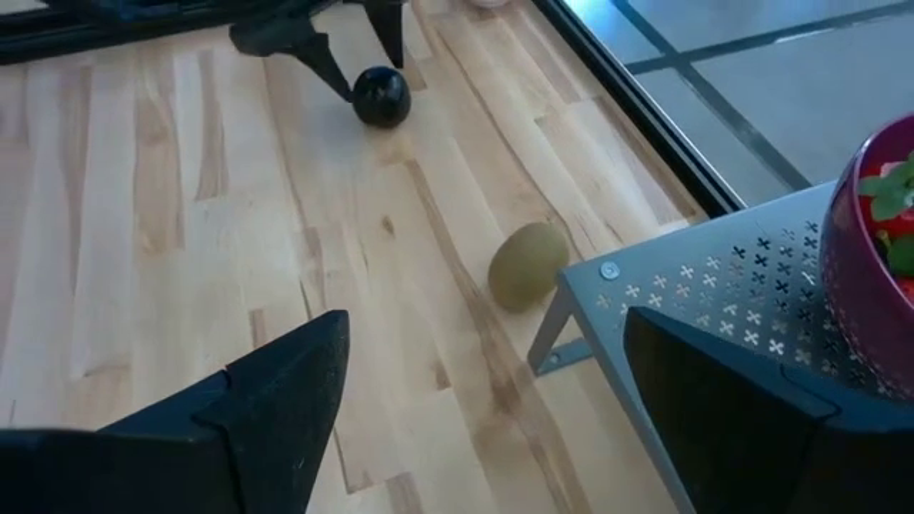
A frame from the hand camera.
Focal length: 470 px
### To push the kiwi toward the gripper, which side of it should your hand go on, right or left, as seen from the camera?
Right.

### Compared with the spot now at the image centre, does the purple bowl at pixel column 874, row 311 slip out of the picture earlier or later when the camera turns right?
Later.

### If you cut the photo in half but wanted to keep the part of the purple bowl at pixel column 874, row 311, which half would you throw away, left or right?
Left.

